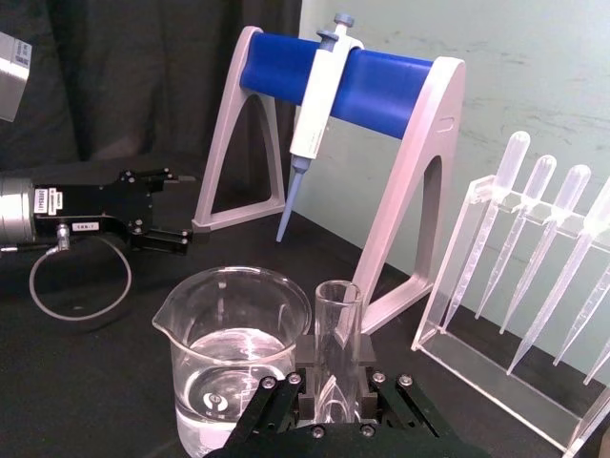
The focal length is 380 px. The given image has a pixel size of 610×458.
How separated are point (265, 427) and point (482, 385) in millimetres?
314

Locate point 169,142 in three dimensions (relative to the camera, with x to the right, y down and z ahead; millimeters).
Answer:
(-301, -194, 833)

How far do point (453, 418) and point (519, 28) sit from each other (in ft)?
1.95

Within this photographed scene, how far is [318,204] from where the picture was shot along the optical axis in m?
1.04

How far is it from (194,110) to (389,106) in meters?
0.60

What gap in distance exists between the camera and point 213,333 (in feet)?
0.95

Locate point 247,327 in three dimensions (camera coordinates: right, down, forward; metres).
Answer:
(-0.045, 0.077, 0.296)

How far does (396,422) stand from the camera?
0.12 m

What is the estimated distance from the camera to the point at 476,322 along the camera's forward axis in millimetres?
441

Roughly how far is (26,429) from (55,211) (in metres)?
0.17

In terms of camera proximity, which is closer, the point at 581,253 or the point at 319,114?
the point at 581,253

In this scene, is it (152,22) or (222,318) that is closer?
(222,318)

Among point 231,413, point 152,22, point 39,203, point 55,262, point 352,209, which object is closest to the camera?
point 231,413

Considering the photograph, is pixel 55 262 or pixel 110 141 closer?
pixel 55 262

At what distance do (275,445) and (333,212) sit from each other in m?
0.93

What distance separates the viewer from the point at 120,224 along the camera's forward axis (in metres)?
0.35

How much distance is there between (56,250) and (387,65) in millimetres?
334

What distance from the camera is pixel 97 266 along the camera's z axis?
453 millimetres

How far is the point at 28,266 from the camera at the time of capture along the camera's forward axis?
1.438 ft

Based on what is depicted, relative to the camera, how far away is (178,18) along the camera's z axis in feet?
2.36

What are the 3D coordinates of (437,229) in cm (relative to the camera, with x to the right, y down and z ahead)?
(14.9, 0.0, 41.9)

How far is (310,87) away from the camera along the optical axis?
0.36 m

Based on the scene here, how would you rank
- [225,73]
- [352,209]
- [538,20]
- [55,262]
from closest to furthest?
[55,262] < [538,20] < [225,73] < [352,209]
